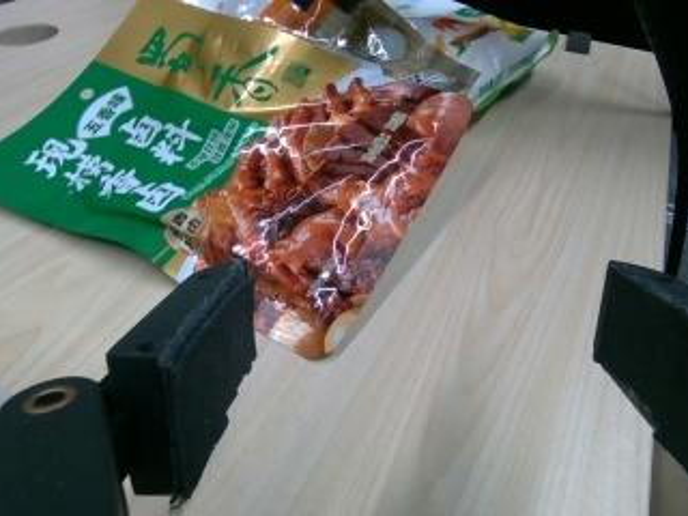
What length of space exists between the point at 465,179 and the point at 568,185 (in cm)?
6.1

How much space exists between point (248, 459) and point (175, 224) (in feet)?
0.376

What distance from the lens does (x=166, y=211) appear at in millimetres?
232

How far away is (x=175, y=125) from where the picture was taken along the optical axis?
0.271 meters

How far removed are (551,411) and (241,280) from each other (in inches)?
5.37

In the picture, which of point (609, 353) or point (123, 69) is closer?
point (609, 353)

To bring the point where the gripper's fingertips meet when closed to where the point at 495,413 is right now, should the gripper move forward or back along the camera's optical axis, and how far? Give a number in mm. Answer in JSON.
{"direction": "forward", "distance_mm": 59}

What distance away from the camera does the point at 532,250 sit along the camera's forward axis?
229mm

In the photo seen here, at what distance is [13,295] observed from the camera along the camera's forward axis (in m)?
0.219

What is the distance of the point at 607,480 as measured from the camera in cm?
15.2

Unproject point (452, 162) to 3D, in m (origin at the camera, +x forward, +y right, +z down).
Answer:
(0.283, 0.067, -0.059)

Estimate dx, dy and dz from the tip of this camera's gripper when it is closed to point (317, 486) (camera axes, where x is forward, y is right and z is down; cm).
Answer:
(4.4, -2.8, 6.9)

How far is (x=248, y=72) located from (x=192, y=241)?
11.2cm

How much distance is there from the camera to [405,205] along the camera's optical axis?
225mm

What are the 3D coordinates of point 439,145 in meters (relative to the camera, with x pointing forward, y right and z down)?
(0.242, 0.051, -0.059)

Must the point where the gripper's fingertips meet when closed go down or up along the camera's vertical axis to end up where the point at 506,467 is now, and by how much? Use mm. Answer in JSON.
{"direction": "down", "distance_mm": 66}

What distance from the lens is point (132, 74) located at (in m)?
0.294

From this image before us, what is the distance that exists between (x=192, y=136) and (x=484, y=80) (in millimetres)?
183

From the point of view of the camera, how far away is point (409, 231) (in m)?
0.241

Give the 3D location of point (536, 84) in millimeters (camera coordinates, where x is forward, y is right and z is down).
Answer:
(354, 152, -136)

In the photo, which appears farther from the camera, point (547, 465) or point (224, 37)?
point (224, 37)

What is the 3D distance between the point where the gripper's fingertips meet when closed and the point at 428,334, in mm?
90

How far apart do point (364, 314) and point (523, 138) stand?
180 mm

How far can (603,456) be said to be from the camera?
15.8cm

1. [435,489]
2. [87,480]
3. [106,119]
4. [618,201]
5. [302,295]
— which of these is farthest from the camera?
[106,119]

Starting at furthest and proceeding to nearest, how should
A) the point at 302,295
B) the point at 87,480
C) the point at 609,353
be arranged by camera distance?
the point at 302,295
the point at 609,353
the point at 87,480
